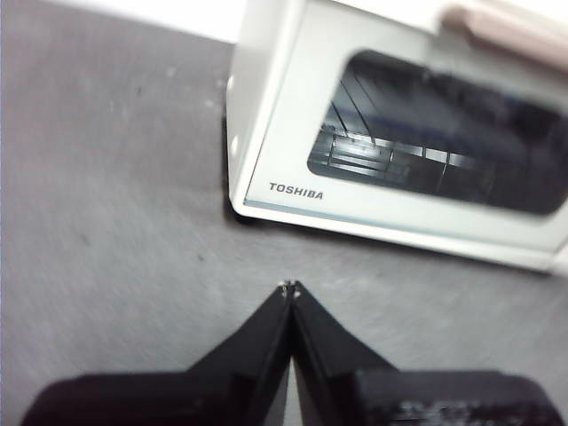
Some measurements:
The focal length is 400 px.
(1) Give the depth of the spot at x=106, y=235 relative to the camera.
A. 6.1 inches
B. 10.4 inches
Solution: B
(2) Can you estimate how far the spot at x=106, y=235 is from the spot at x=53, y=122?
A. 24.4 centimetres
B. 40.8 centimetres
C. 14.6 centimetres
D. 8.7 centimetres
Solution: C
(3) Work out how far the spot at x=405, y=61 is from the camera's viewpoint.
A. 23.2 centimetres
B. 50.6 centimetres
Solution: A
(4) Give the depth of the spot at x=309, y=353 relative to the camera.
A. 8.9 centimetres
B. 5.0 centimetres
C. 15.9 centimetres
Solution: A
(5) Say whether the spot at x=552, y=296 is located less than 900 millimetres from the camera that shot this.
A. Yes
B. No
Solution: A
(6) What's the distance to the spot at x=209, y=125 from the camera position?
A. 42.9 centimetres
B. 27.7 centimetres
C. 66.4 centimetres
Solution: A
